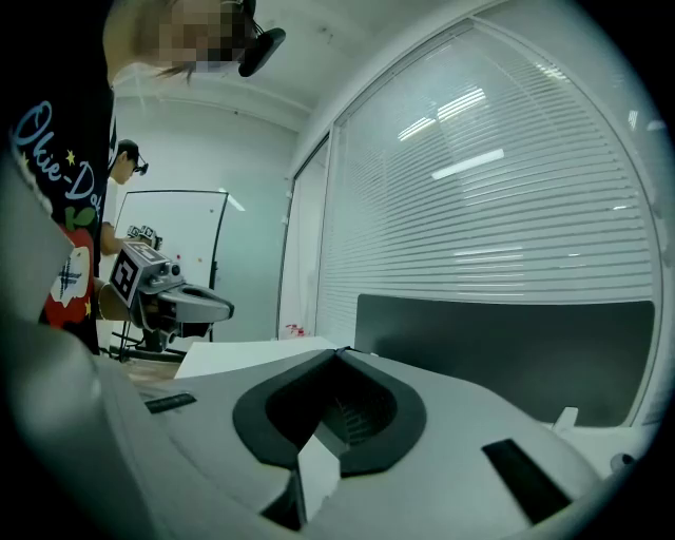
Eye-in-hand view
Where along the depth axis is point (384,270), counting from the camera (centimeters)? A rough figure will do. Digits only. 52
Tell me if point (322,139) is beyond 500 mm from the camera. Yes
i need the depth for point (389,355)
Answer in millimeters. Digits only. 407
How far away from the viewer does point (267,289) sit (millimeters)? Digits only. 1509
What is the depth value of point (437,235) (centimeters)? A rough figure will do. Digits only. 38
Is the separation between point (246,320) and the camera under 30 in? No
